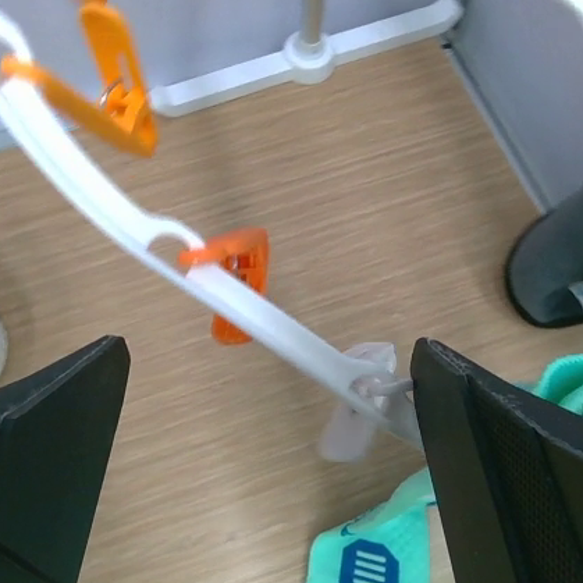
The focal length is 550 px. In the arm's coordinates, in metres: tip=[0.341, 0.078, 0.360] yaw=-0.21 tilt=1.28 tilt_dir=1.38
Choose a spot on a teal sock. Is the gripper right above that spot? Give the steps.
Teal sock: pixel (368, 564)
Spot straight below the gripper: (294, 466)
Gap right in the image ≈ 0.057 m
Gap up in the image ≈ -0.075 m
Image right, in the arm's axes = (cos(yaw), sin(yaw)) = (cos(-0.21), sin(-0.21)) = (0.978, -0.208)
Image up, in the arm's axes = (-sin(yaw), cos(yaw)) = (0.208, 0.978)
Move = gap right × image right + gap up × image up = 0.057 × (0.978, -0.208) + (-0.075) × (0.208, 0.978) = (0.040, -0.085) m
Target = tip + move = (0.341, 0.078) + (0.040, -0.085) = (0.381, -0.007) m
Length of the move = √(0.040² + (-0.085)²) = 0.094 m
Lined up (within 0.02 m)? 0.094 ≥ 0.02, so no
